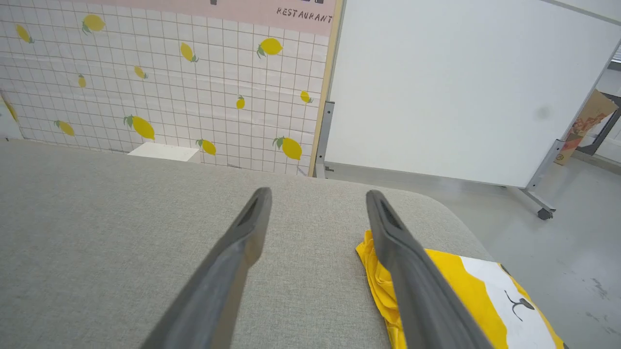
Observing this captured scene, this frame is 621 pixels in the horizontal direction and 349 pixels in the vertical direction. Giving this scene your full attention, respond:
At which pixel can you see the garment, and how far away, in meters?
(466,291), 0.270 meters

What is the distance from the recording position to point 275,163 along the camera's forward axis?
1.018 metres

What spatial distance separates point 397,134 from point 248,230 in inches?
44.58

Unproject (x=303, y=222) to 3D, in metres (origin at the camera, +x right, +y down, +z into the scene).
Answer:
(-0.009, 0.073, 0.361)

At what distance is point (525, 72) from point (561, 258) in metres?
0.781

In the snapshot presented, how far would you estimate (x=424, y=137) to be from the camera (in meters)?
1.121

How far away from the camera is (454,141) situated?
113.0 centimetres

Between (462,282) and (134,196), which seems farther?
(134,196)

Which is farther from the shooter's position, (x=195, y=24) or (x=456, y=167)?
(x=456, y=167)

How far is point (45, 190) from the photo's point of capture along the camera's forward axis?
32.9 centimetres

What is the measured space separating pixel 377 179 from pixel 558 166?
5.456 ft

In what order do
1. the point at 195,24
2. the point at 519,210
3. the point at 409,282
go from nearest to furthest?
the point at 409,282 → the point at 195,24 → the point at 519,210

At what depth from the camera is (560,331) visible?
0.650 meters

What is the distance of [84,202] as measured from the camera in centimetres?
32.1

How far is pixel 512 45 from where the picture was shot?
2.999ft

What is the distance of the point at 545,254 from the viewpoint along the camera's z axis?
935 millimetres

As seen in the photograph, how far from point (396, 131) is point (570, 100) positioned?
797 mm

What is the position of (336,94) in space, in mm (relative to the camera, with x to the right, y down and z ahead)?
(115, -340, 1022)
